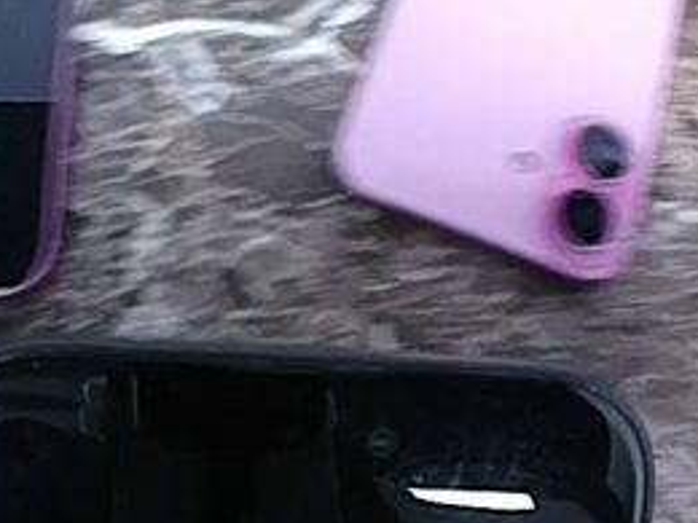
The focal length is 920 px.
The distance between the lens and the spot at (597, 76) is 220 millimeters.
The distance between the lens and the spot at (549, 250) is 202 millimeters.
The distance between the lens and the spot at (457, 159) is 207 millimeters.
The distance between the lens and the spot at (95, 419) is 83 millimeters.
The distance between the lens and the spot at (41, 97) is 197 millimeters.
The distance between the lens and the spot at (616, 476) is 92 millimeters.
